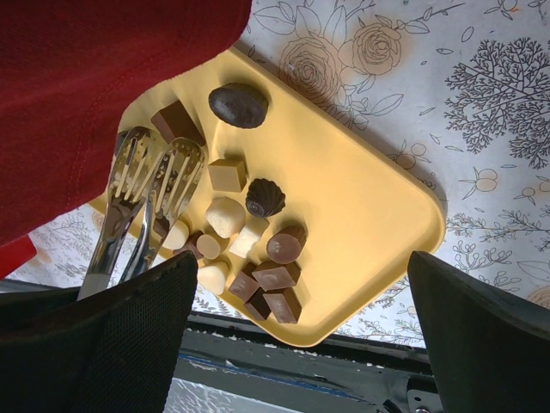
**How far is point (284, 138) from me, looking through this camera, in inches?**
9.7 in

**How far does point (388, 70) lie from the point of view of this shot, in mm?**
196 mm

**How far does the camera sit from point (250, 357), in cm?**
43.5 cm

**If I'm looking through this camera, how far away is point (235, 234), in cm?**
31.5 cm

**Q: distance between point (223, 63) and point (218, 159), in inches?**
2.7 in

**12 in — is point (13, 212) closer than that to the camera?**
Yep

